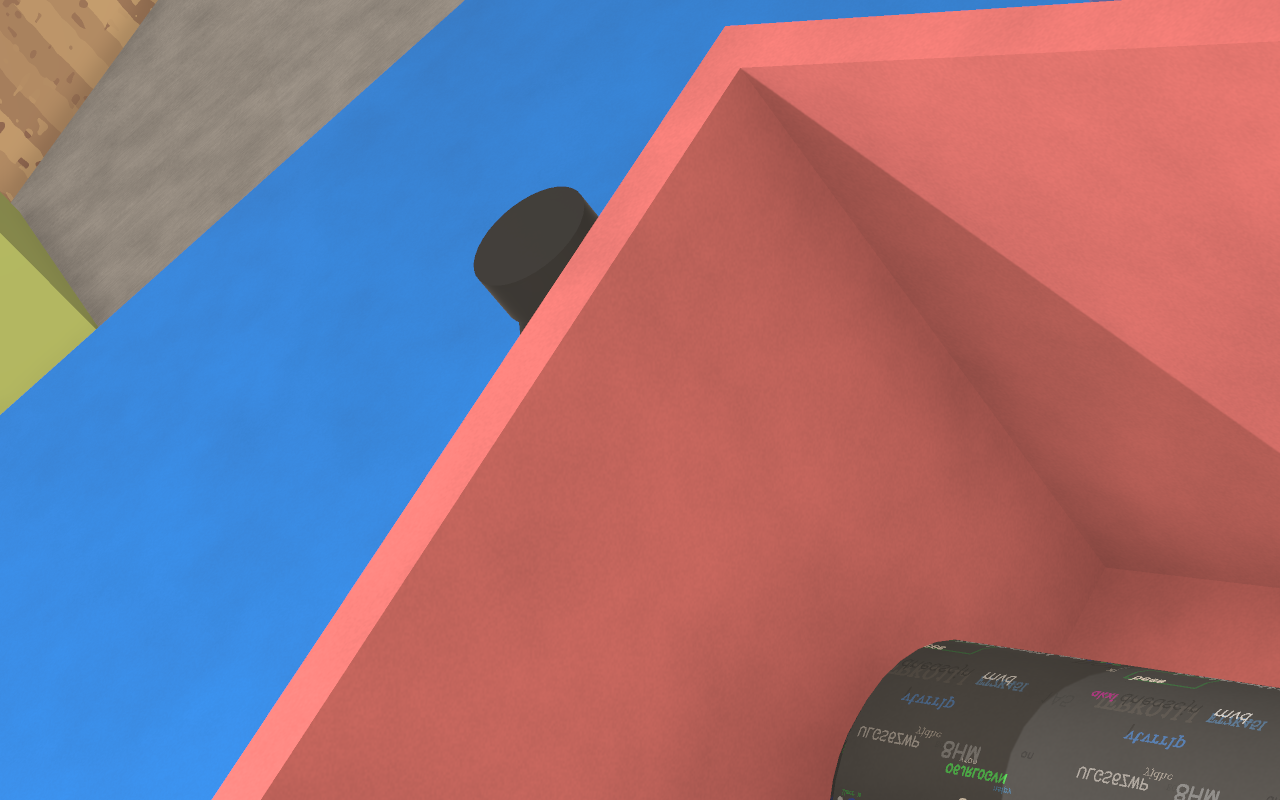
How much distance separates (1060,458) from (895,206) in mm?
84

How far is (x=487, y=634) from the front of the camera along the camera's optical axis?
0.51 m

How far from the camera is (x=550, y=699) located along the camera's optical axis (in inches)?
20.55

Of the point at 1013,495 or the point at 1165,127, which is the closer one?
the point at 1165,127

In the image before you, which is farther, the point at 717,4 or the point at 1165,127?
the point at 717,4

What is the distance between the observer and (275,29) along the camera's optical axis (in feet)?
10.98

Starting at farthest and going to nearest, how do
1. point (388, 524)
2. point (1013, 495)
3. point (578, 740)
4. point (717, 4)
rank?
point (717, 4) → point (388, 524) → point (1013, 495) → point (578, 740)

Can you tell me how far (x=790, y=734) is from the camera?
569 millimetres

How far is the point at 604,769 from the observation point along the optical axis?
1.748 feet

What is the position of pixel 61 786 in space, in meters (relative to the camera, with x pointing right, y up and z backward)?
(-0.176, -0.118, -0.832)

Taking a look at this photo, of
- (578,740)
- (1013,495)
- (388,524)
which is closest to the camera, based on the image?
(578,740)

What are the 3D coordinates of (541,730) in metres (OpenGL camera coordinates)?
(-0.019, -0.063, -0.521)

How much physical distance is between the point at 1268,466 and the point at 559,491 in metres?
0.15

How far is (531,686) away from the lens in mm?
518

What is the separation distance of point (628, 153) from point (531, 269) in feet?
0.96

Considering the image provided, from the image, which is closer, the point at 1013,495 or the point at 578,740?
the point at 578,740

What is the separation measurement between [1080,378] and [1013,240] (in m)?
0.04

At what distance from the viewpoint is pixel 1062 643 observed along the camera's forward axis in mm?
632

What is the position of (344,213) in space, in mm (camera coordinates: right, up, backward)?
(-105, 66, -973)

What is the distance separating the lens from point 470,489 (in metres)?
0.51

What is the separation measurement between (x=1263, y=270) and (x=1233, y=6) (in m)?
0.06

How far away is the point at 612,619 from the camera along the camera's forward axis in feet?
1.75

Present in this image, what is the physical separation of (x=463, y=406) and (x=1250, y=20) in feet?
1.37
